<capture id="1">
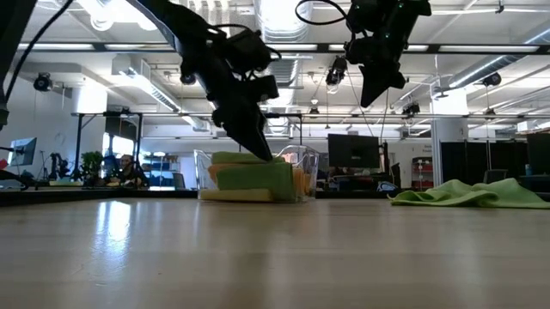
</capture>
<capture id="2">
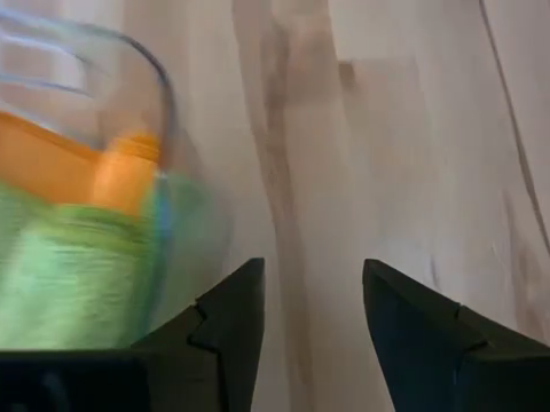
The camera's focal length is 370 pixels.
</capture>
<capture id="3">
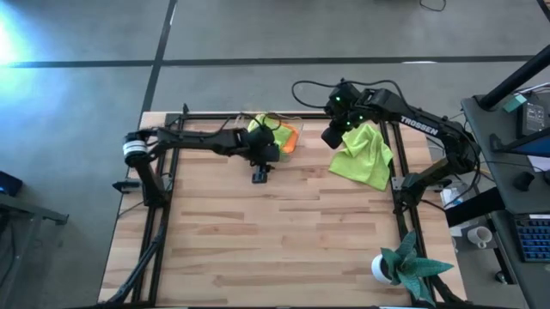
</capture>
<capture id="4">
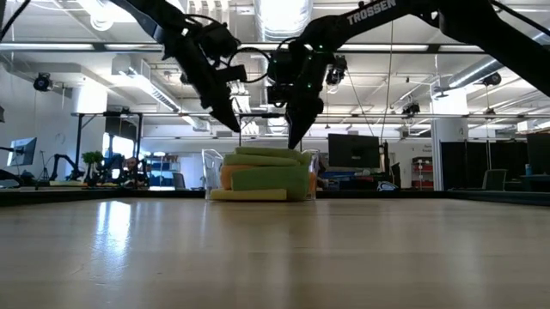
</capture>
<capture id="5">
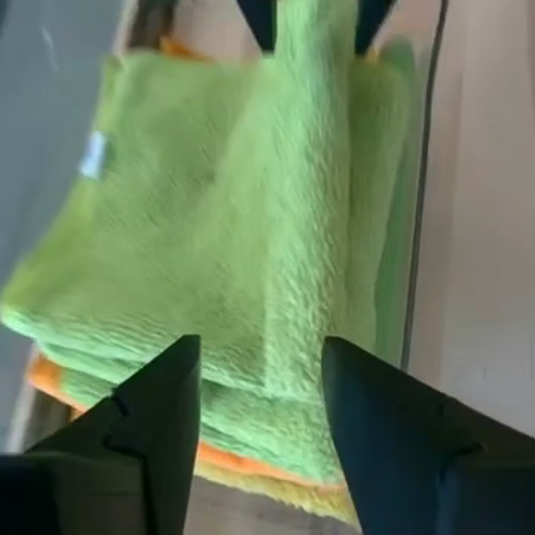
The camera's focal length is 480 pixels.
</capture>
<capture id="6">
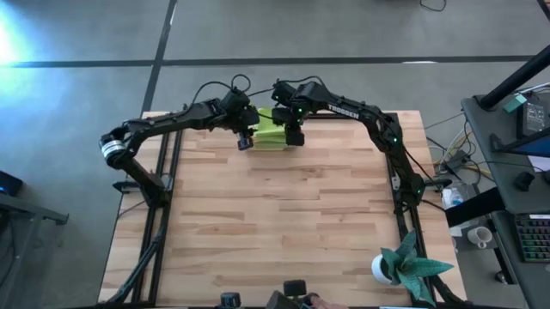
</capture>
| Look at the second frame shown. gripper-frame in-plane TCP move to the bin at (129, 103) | left 0.10 meters, up 0.04 meters |
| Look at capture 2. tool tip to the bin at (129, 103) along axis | 0.13 meters |
